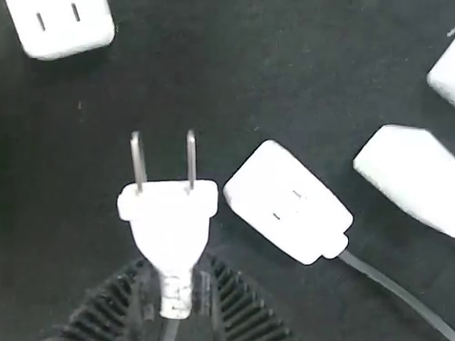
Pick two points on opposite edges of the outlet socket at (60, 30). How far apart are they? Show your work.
Physical span ~ 3.2 cm
Edge pixels: (16, 30), (114, 30)
Apparent span = 114 - 16 = 98 px
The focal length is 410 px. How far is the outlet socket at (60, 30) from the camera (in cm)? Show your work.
Distance = focal length * physical span / apparent span = 410 * 3.2 / 98 = 13.4 cm
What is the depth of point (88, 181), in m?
0.176
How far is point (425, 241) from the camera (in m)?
0.196
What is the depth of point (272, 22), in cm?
15.8
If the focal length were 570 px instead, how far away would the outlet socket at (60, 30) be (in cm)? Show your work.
Distance = focal length * physical span / apparent span = 570 * 3.2 / 98 = 18.6 cm
